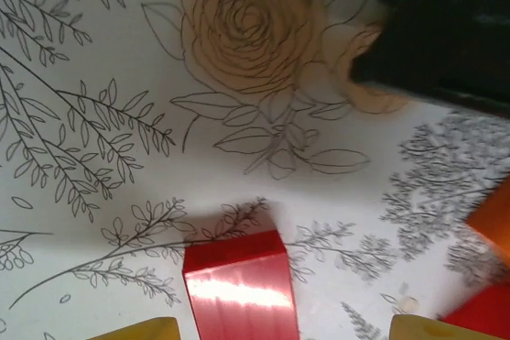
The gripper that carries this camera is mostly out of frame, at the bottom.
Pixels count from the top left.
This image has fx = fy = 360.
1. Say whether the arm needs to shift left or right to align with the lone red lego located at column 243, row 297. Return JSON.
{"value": "left"}
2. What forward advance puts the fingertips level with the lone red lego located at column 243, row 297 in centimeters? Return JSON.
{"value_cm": 1.6}
